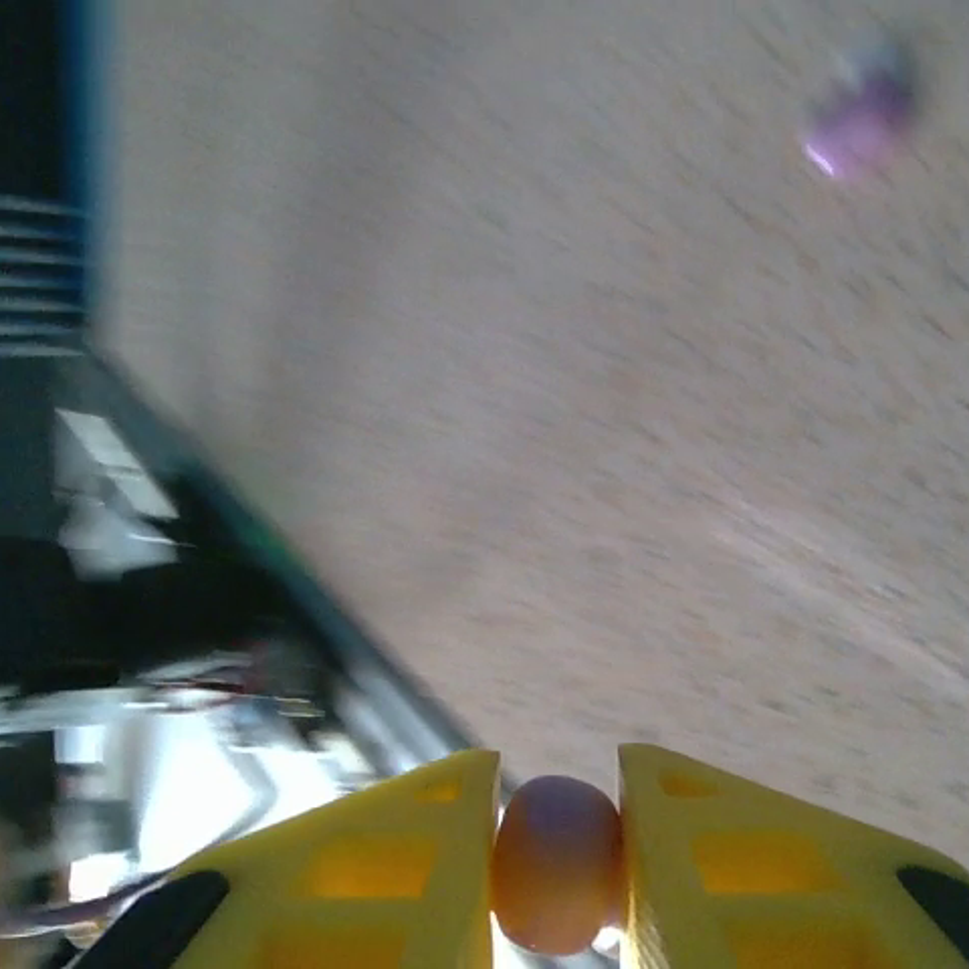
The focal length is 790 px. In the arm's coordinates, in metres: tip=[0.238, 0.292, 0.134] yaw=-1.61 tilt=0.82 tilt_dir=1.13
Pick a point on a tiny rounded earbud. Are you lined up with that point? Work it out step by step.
Tiny rounded earbud: pixel (558, 873)
Going straight down, the gripper lands at: (557, 786)
Offset right in the picture ≈ 0.008 m
Offset up in the picture ≈ -0.003 m
Picture right, in the arm's axes = (cos(yaw), sin(yaw)) = (cos(-1.61), sin(-1.61)) = (-0.039, -0.999)
Picture up, in the arm's axes = (-sin(yaw), cos(yaw)) = (0.999, -0.039)
Move = offset right × picture right + offset up × picture up = 0.008 × (-0.039, -0.999) + (-0.003) × (0.999, -0.039) = (-0.003, -0.008) m
Target = tip + move = (0.238, 0.292) + (-0.003, -0.008) = (0.235, 0.284) m
Length of the move = √((-0.003)² + (-0.008)²) = 0.009 m
Lined up (within 0.02 m)? 0.009 < 0.02, so yes
